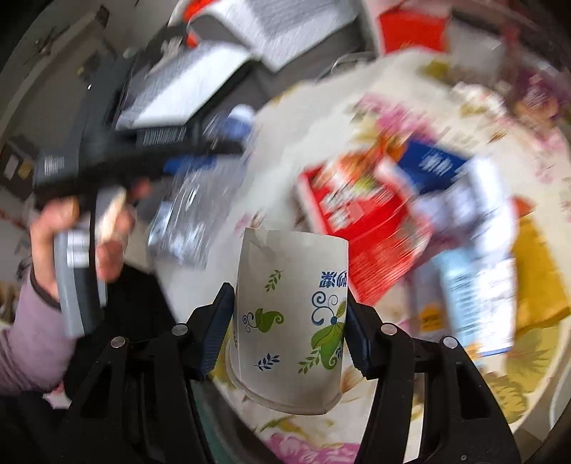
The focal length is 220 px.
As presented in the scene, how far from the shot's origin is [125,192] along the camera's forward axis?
0.14 meters

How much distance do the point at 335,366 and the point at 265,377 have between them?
32 millimetres

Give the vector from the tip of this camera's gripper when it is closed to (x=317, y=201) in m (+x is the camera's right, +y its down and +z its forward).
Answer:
(0.032, -0.070, 0.103)

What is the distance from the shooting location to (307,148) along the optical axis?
0.34 metres

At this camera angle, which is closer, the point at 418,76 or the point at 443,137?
the point at 443,137

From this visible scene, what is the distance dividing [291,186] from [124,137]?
0.23 metres

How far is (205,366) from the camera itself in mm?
65

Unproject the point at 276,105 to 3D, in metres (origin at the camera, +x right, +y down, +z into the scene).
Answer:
(-0.023, -0.287, 0.435)

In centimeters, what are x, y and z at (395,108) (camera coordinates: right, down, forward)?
(19.5, -22.2, 30.9)

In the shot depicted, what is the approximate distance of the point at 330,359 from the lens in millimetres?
84

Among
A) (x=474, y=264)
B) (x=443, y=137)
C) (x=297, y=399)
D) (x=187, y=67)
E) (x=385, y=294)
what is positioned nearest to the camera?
(x=297, y=399)

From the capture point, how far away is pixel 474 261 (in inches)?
5.68

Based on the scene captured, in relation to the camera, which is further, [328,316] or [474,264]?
[474,264]

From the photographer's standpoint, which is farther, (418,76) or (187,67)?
(187,67)

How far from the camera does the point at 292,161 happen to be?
34.0 centimetres

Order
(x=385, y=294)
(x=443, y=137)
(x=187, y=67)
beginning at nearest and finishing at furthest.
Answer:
1. (x=385, y=294)
2. (x=443, y=137)
3. (x=187, y=67)

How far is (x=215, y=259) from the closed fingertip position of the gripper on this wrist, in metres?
0.22

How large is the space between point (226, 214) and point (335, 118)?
253mm

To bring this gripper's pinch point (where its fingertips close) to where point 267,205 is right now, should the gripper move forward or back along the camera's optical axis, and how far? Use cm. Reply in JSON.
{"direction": "forward", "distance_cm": 19.1}

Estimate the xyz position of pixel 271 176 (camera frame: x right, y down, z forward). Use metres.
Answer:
(-0.023, -0.091, 0.343)

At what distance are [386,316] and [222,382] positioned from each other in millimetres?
223

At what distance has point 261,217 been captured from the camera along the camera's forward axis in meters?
0.32

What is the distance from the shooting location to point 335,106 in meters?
0.37

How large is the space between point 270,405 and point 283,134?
1.298 feet

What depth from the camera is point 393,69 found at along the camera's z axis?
13.79 inches

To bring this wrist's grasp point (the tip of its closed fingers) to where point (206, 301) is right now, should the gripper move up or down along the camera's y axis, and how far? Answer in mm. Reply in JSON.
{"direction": "down", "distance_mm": 63}
